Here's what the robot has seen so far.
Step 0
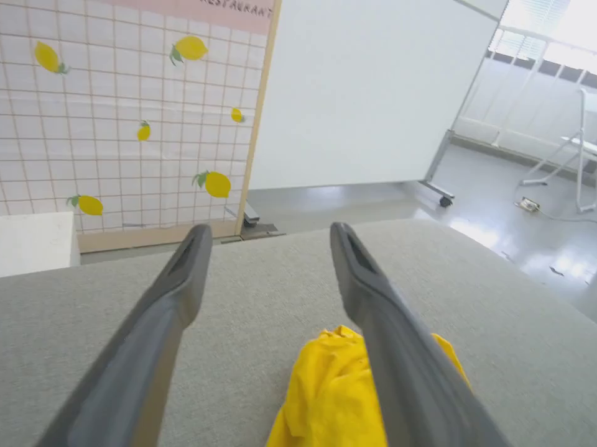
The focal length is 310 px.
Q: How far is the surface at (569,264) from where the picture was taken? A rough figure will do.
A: About 1.54 m
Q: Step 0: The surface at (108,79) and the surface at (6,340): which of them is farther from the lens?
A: The surface at (108,79)
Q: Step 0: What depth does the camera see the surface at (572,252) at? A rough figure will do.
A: About 1.66 m
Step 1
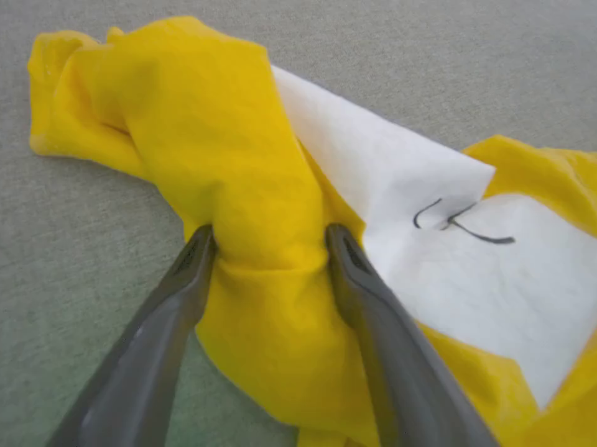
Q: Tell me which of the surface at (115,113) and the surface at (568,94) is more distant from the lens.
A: The surface at (568,94)
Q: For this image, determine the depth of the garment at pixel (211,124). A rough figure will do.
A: About 0.09 m
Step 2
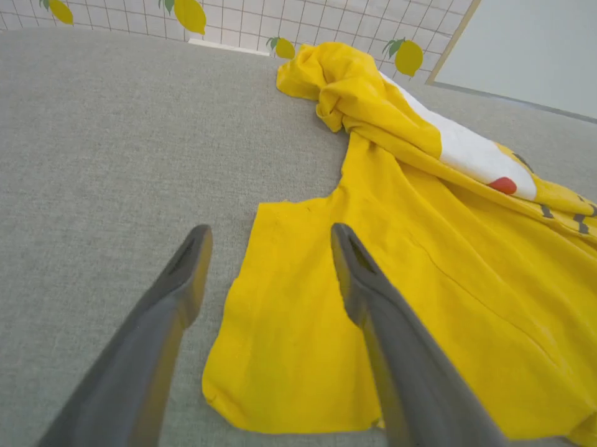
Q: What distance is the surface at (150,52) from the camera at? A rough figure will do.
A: About 0.30 m
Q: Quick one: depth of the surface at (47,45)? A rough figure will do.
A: About 0.27 m
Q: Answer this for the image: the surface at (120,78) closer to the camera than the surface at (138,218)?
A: No
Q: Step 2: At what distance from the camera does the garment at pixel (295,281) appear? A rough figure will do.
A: About 0.17 m
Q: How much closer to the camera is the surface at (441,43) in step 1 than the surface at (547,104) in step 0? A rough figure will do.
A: 2.61 m
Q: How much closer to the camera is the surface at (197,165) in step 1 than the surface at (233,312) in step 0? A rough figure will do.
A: 0.21 m
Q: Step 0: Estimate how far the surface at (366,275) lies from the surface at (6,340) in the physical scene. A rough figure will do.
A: About 0.30 m
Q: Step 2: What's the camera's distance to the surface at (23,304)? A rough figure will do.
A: About 0.14 m
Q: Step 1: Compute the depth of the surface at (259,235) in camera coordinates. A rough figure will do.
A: About 0.09 m
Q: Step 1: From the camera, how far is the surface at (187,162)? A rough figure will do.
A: About 0.09 m
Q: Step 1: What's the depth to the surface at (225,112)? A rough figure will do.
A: About 0.09 m
